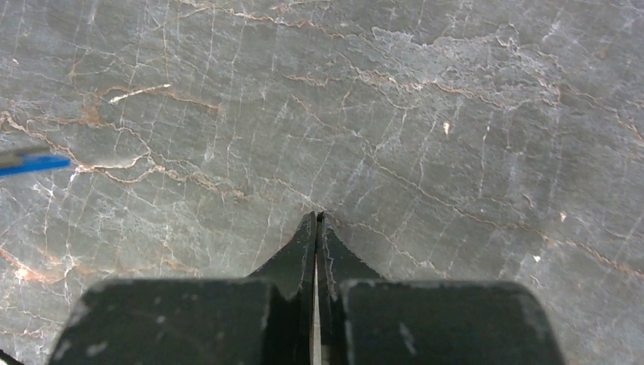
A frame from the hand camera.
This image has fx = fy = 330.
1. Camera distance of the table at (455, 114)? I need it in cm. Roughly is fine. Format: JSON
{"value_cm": 16}
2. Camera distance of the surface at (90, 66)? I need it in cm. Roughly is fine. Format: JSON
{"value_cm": 17}
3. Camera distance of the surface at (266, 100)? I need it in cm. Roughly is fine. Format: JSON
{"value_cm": 16}
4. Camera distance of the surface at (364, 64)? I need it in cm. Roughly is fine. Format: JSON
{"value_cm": 16}
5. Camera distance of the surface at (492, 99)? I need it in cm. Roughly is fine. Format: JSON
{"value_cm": 16}
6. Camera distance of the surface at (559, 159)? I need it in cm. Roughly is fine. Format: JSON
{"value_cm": 16}
